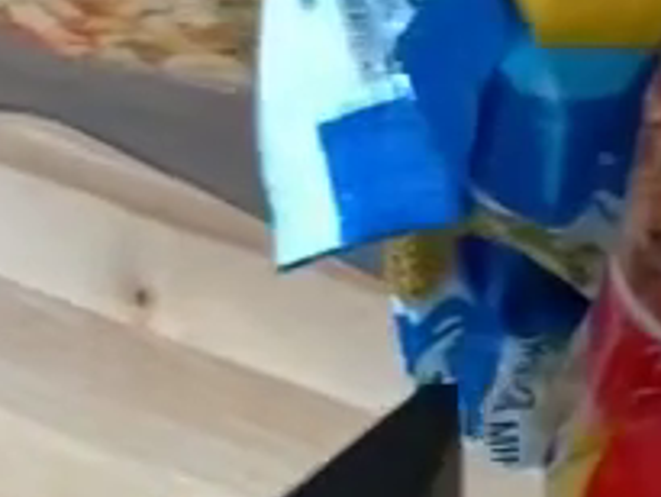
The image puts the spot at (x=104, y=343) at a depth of 25.7 cm.
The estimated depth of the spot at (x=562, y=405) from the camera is 9.5 cm.
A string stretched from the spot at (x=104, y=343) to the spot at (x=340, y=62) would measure 18.2 cm.
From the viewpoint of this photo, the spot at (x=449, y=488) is 9.0 cm away.
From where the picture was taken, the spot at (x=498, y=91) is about 7.5 cm away.
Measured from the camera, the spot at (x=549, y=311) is 9.7 cm away.
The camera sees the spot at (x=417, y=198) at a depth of 8.2 cm.
